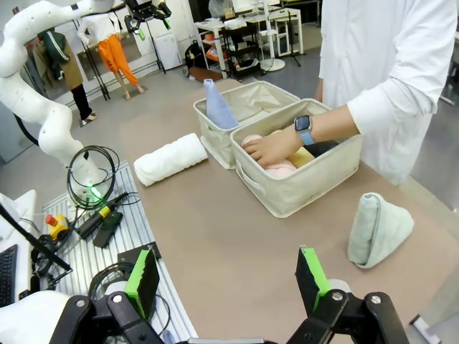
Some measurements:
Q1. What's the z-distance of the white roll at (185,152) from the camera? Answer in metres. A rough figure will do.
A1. Roughly 0.74 metres

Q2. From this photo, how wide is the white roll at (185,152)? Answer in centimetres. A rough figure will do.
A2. Roughly 9 centimetres

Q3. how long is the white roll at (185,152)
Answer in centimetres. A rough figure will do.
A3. Roughly 21 centimetres

